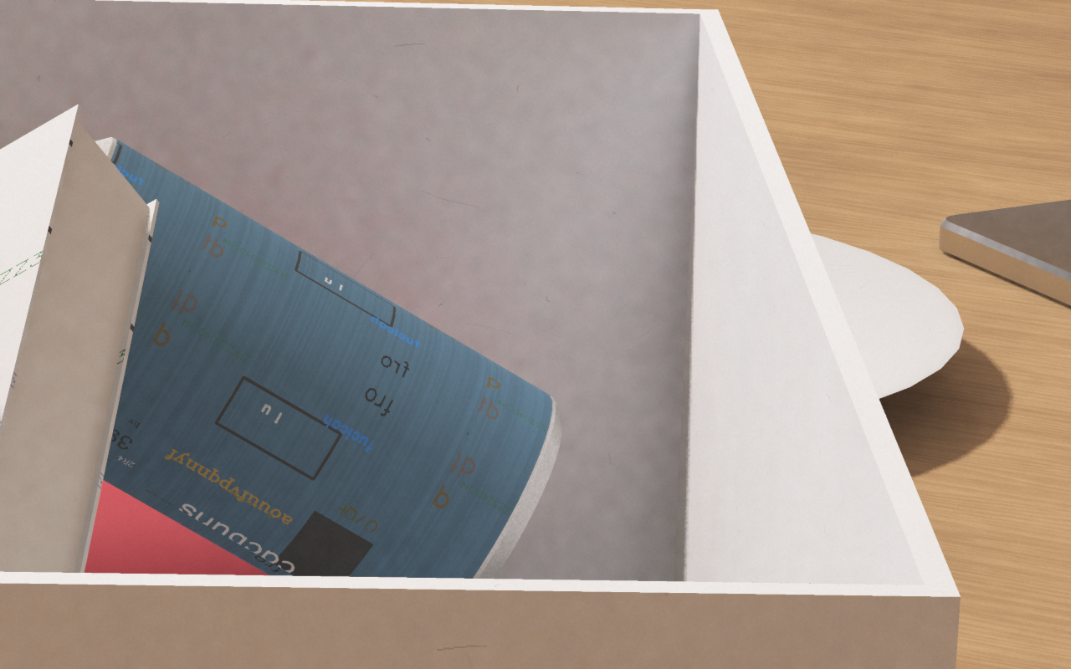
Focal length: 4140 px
Say the depth of the can at (x=313, y=408).
A) 34.8 in
B) 23.7 in
-> A
Estimate how far pixel (x=391, y=210) lies from the can at (x=313, y=408) in the physical scene.
A) 3.4 in
B) 5.2 in
C) 2.2 in
D) 8.0 in
-> B
Tell me the distance from the viewpoint to pixel (x=394, y=581).
A) 24.4 in
B) 46.6 in
C) 12.7 in
D) 89.1 in
-> A
Report the depth value at pixel (x=310, y=342).
A) 34.9 in
B) 56.3 in
C) 21.7 in
D) 13.5 in
-> A
How far away does pixel (x=570, y=4) sit from the point where this was shot?
A) 160.7 in
B) 106.2 in
C) 70.2 in
-> C
Compute the depth of pixel (x=391, y=210) in camera coordinates.
A) 39.7 in
B) 26.0 in
-> A
Given 60 in, is pixel (x=597, y=104) nearer the camera than that?
A) Yes
B) No
-> A
What's the spatial distance between pixel (x=310, y=342) and pixel (x=401, y=461)?
A) 2.4 in
B) 0.3 in
C) 0.7 in
D) 1.3 in
-> D
